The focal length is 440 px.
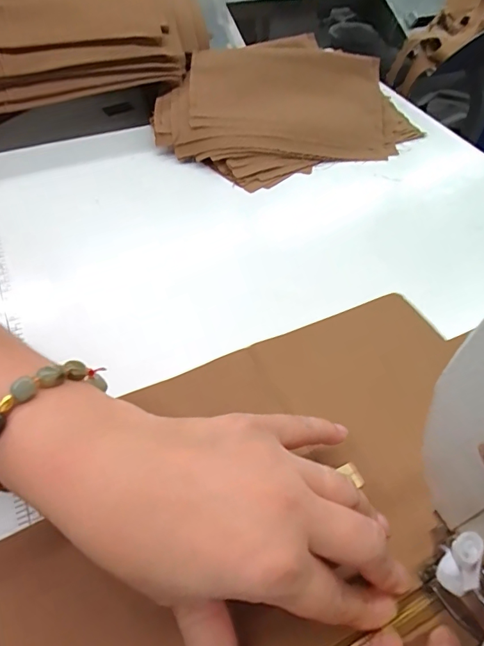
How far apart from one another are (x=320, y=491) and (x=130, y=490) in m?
0.082

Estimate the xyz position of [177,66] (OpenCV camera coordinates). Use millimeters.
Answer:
(-68, -268, 462)

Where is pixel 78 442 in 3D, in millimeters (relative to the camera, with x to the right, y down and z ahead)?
(-65, 47, 176)

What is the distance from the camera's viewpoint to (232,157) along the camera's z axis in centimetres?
42.9

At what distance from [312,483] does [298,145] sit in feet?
1.164

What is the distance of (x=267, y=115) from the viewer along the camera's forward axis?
440 mm

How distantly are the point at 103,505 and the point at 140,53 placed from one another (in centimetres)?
44.5

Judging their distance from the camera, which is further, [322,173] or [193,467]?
[322,173]

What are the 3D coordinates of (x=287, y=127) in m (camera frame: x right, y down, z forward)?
(0.046, -0.194, 0.441)

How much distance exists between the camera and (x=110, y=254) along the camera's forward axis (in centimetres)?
49.9

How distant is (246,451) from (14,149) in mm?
408

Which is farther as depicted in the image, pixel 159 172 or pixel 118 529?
pixel 159 172

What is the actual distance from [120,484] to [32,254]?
1.238 feet

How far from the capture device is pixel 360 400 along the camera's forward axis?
29.4 centimetres

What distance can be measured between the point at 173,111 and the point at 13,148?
16.3 cm

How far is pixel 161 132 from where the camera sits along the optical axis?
0.447 meters

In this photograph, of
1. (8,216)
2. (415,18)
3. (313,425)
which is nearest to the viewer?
(313,425)

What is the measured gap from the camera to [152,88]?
18.33 inches

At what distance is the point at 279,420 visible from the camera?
0.222 meters

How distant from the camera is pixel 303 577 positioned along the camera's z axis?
0.563 feet

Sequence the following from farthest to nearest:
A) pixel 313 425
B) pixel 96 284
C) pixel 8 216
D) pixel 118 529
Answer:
pixel 96 284 → pixel 8 216 → pixel 313 425 → pixel 118 529

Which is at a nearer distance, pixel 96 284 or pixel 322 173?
pixel 322 173

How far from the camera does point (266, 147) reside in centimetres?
43.7
